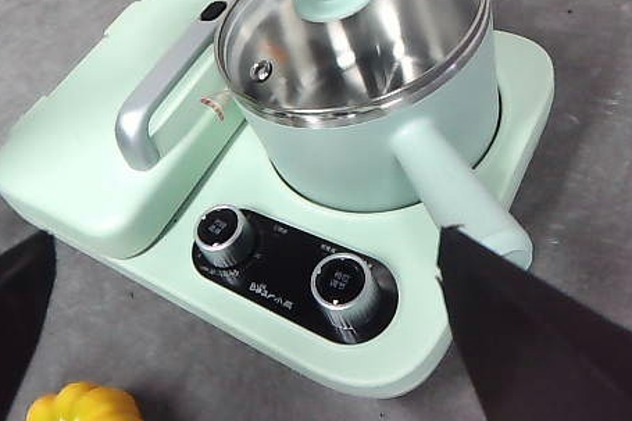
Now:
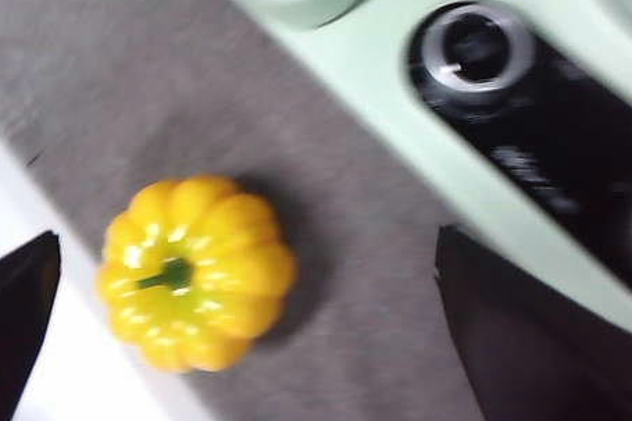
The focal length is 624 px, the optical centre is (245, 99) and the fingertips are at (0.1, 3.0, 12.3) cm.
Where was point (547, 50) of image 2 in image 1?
[267, 220]
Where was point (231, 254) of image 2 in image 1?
[94, 419]
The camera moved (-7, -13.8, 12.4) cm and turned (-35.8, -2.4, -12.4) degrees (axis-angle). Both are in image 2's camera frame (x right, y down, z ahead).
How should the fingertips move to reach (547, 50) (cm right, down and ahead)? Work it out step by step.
In image 1: (267, 220)
Lens distortion: small
With the camera's turn undone = (267, 220) rotated by (35.8, 2.4, 12.4) degrees = (314, -181)
Shift in x = 314 − 547 = -233 px
Pixels from centre = 314 − 245 = 69 px
Depth = (focal length × move right − pixels from centre × move ahead) ÷ shift = (624 × (-7) − 69 × 12.4) ÷ (-233) = (-4368 − 855.6) ÷ (-233) = -5223.6 ÷ (-233) = 22.4 cm
Right of the camera ≈ 10.7 cm
Down from the camera ≈ -1.7 cm
Offset = (right, down, depth) − fingertips = (10.7, -1.7, 22.4) − (0.1, 3.0, 12.3) = (10.6, -4.7, 10.1) cm
If I closed now, would that point be between the fingertips? no
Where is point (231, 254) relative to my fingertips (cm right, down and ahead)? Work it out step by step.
In image 1: (94, 419)
Lens distortion: small
With the camera's turn undone = (94, 419) rotated by (35.8, 2.4, 12.4) degrees = (116, -27)
Shift in y = -27 − 254 = -281 px
Pixels from centre = -27 − 99 = -126 px
Depth = (focal length × move down − pixels from centre × move ahead) ÷ shift = (624 × (-13.8) − (-126) × 12.4) ÷ (-281) = (-8611.2 − (-1562.4)) ÷ (-281) = -7048.8 ÷ (-281) = 25.1 cm
Right of the camera = (x − centre x) × depth ÷ focal length = (231 − 245) × 25.1 ÷ 624 = -0.6 cm
Down from the camera = (y − centre y) × depth ÷ focal length = (254 − 99) × 25.1 ÷ 624 = 6.2 cm
Offset = (right, down, depth) − fingertips = (-0.6, 6.2, 25.1) − (0.1, 3.0, 12.3) = (-0.7, 3.2, 12.8) cm
If I closed now, would that point be between the fingertips? no
